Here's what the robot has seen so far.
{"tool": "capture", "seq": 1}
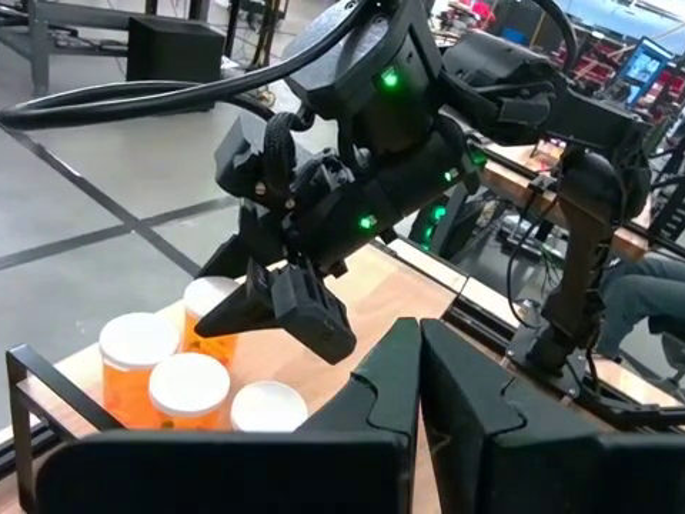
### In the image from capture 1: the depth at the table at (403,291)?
About 1.8 feet.

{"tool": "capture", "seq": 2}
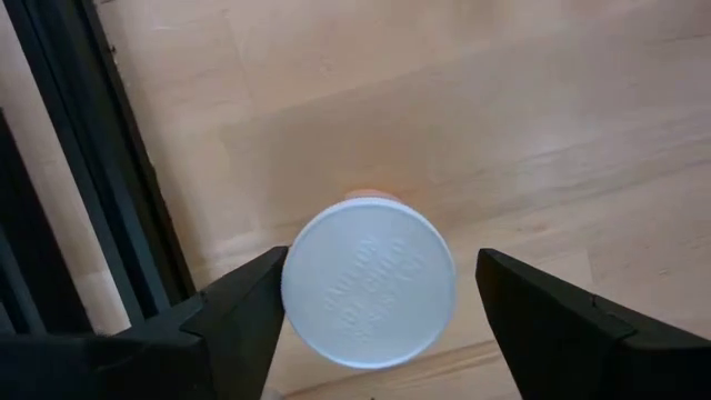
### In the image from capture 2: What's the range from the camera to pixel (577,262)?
About 0.5 feet.

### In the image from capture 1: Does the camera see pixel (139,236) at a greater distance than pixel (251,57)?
No.

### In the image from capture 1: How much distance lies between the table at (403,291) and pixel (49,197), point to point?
About 7.4 feet.

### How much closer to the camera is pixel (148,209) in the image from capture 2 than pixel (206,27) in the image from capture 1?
10.9 feet.

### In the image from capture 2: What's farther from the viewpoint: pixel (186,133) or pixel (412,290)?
Pixel (186,133).

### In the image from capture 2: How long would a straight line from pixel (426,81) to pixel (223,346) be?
About 0.4 feet.

